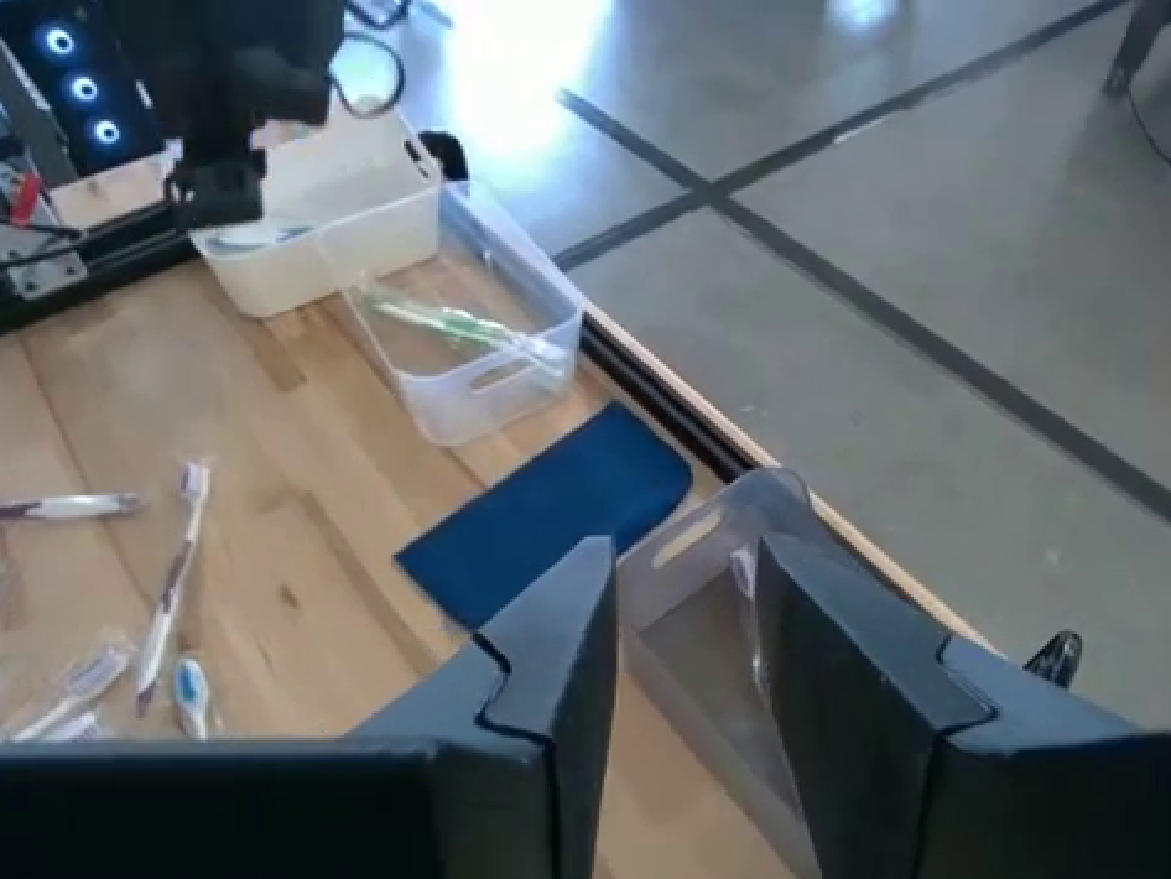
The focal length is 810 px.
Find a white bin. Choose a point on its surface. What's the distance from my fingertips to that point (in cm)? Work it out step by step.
Where the fingertips would meet: pixel (705, 576), depth ≈ 10.9 cm
White bin: pixel (347, 186), depth ≈ 73.2 cm
Ahead = object depth - fingertip depth = 73.2 - 10.9 = 62.3 cm
Right of the fingertips ≈ -26.5 cm
Down from the fingertips ≈ -24.8 cm
Distance = sqrt(ahead^2 + right^2 + down^2) = sqrt(62.3^2 + (-26.5)^2 + (-24.8)^2) = 72.1 cm
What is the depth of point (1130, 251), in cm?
209.4
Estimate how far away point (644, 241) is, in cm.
207.4
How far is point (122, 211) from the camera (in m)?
0.73
